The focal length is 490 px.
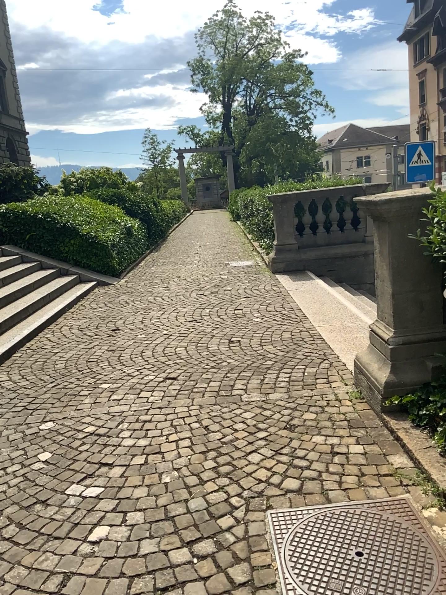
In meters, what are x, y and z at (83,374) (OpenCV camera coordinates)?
(-1.30, 0.78, 4.64)

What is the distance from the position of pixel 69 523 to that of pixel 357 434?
1.71 metres

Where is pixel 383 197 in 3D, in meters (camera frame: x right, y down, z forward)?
(1.01, -0.59, 3.11)

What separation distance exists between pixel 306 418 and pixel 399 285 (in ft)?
3.49

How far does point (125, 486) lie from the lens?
2695 mm

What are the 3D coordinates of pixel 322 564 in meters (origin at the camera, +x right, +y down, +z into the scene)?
(0.41, 1.11, 2.01)

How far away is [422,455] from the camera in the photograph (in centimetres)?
264

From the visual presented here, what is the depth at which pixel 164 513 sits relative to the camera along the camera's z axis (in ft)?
7.93

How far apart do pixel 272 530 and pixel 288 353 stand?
2.46 metres

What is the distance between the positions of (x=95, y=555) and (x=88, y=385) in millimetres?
2237

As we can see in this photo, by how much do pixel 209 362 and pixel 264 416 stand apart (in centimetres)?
118

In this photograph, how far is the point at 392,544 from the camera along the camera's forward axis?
2.08 meters

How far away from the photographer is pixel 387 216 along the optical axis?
3.12m

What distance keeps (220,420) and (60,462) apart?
1.05 meters

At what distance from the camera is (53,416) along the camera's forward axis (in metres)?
3.73

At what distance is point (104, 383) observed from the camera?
14.1 ft

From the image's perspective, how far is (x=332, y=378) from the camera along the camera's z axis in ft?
13.0

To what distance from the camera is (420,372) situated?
3223 millimetres
